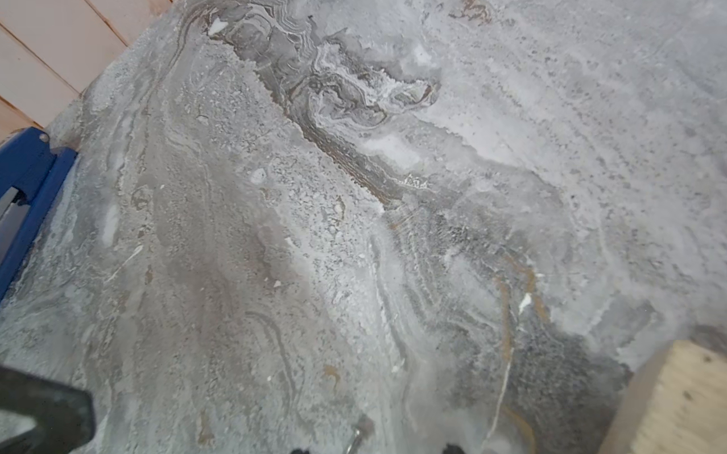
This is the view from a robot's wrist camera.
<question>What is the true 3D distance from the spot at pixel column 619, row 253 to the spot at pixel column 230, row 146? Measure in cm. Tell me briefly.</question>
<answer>Estimated: 22.3 centimeters.</answer>
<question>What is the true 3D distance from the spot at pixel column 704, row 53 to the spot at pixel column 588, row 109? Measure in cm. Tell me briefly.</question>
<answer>Estimated: 4.9 centimeters.</answer>
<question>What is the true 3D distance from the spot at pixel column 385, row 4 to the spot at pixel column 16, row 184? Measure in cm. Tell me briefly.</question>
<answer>Estimated: 29.9 centimeters.</answer>
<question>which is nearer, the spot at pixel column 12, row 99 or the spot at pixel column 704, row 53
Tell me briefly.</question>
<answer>The spot at pixel column 704, row 53, by the look of it.</answer>
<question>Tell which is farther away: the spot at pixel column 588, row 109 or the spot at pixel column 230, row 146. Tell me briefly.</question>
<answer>It would be the spot at pixel column 230, row 146.</answer>
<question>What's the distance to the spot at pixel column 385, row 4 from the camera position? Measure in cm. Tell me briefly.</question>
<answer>Around 26.3 centimeters.</answer>
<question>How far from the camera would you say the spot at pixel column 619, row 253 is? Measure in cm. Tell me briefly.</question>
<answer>It's about 13.4 centimeters away.</answer>
